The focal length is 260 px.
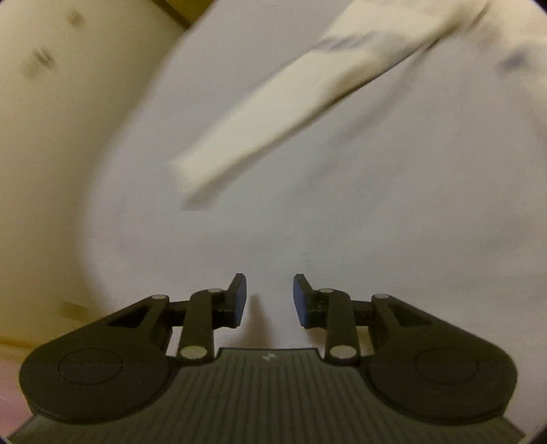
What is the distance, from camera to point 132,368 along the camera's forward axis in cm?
5.0

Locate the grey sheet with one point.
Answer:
(376, 222)

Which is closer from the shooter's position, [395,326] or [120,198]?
[395,326]

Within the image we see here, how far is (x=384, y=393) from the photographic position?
1.72 inches

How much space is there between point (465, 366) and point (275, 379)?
5.1 centimetres

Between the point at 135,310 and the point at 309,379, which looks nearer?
the point at 309,379

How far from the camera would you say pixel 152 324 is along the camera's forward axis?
0.07 m

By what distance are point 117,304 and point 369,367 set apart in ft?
1.15

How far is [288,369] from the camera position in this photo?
0.06 m

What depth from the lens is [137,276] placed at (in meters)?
0.29

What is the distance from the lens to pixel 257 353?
0.06m

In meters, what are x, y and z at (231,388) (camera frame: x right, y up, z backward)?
(-0.010, -0.039, -0.049)

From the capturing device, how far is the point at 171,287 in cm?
25.7

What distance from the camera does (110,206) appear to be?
388 mm

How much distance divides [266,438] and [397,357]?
0.04 metres

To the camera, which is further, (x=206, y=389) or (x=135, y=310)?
(x=135, y=310)

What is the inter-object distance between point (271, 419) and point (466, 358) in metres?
0.05

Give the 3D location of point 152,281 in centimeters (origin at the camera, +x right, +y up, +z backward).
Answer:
(-14.5, -7.2, -27.4)
